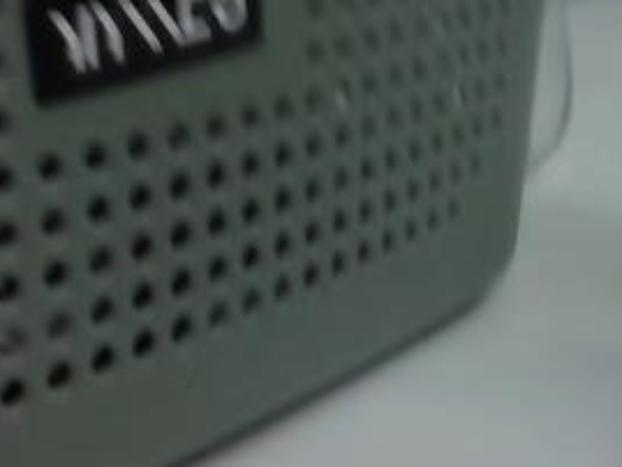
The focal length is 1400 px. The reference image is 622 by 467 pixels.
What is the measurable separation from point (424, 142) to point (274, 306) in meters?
0.062

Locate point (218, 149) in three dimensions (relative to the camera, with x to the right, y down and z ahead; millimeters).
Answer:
(-19, -17, 289)

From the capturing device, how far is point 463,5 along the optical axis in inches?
13.66

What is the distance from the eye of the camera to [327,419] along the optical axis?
34.3cm

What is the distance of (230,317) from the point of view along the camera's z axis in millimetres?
305

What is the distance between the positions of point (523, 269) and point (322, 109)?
14.7 cm

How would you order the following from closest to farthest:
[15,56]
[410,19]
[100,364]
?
[15,56] < [100,364] < [410,19]

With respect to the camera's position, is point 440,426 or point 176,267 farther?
point 440,426

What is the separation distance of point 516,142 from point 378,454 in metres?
0.107

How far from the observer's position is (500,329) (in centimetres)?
39.6

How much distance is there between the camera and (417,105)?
1.125ft

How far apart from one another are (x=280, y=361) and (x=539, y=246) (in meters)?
0.158

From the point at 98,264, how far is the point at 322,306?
70 mm

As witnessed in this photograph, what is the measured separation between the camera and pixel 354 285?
33.9 cm

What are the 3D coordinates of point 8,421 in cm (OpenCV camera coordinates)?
(-5.6, 3.5, 26.8)

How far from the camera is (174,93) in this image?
276 millimetres

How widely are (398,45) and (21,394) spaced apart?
0.121 metres

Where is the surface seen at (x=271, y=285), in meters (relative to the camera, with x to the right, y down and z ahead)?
(-0.009, 0.011, 0.312)

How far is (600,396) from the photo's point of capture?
1.176 ft

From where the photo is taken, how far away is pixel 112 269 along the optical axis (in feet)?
0.905

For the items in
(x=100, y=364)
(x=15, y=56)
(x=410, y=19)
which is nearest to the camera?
(x=15, y=56)

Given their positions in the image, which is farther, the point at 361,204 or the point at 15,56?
the point at 361,204
